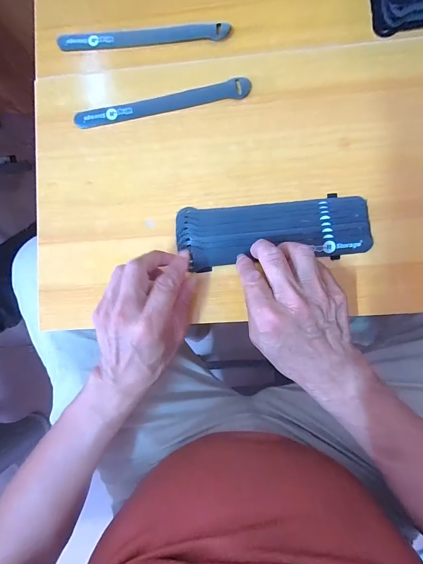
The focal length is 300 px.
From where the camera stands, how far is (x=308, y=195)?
322mm

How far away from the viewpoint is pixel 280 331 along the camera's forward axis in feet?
0.794

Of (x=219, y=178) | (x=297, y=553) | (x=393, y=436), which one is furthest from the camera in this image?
(x=219, y=178)

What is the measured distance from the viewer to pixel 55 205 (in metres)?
0.336

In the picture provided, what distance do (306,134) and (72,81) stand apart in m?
0.275

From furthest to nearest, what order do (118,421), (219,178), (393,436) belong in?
1. (219,178)
2. (118,421)
3. (393,436)

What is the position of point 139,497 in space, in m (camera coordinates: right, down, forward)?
(-0.074, 0.221, 0.303)

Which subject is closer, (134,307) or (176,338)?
(134,307)

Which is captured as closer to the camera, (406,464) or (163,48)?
(406,464)

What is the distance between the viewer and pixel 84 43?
13.68 inches

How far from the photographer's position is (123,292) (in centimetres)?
26.3

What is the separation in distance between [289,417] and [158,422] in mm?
174

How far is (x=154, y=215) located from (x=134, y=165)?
6.2 centimetres

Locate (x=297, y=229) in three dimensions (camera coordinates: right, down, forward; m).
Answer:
(0.092, -0.055, 0.313)

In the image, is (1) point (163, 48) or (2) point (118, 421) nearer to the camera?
(2) point (118, 421)

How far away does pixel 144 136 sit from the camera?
1.112 ft

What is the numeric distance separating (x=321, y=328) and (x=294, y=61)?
296 millimetres

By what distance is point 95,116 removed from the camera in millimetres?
341

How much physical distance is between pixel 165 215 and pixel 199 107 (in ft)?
0.424

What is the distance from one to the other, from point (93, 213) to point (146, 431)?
0.876 feet

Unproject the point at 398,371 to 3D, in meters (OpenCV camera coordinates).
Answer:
(0.253, 0.120, 0.399)

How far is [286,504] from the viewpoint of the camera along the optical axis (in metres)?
0.253

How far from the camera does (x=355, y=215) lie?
1.010ft
